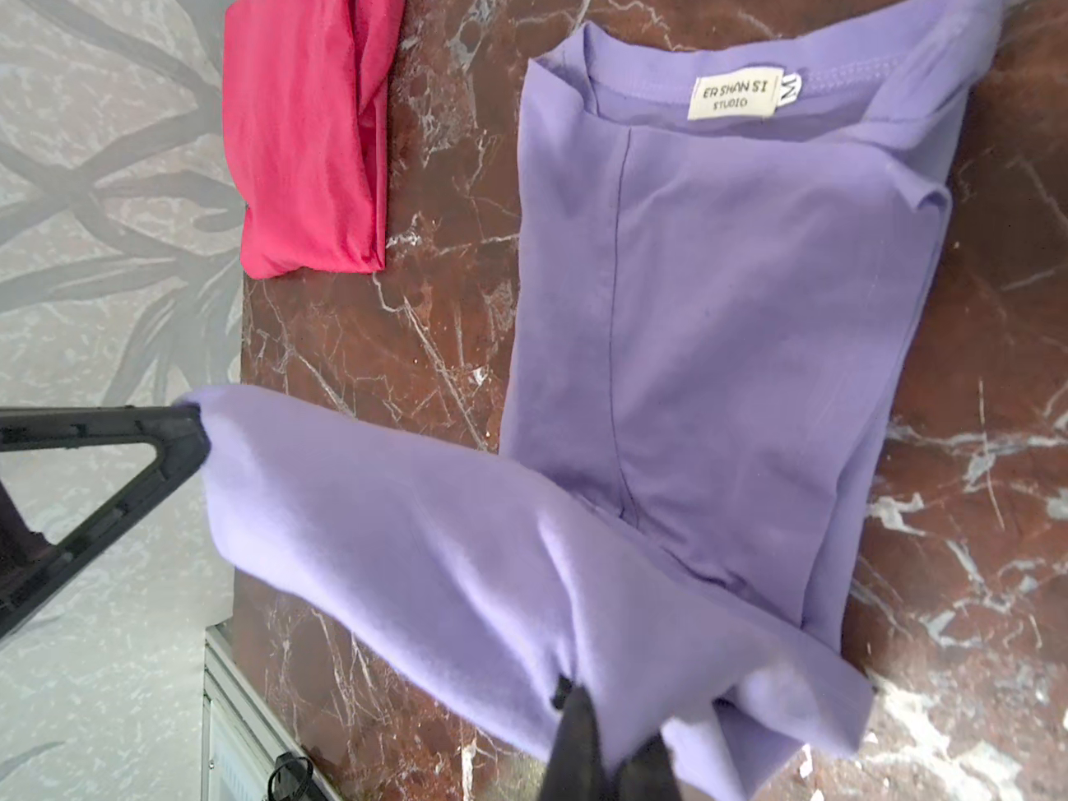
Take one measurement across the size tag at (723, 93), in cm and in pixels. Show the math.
Real size ≈ 3.6 cm
Edges: (692, 95), (780, 91)
Apparent size = √((780 − 692)² + (95 − 91)²) = 88 px
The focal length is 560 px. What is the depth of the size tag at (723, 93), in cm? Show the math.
Distance from the camera = focal length × real size ÷ apparent size = 560 × 3.6 ÷ 88 = 22.9 cm
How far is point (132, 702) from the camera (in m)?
0.60
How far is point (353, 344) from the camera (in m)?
0.42
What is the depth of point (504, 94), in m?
0.31
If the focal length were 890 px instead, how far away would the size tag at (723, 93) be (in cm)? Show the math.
Distance from the camera = focal length × real size ÷ apparent size = 890 × 3.6 ÷ 88 = 36.4 cm
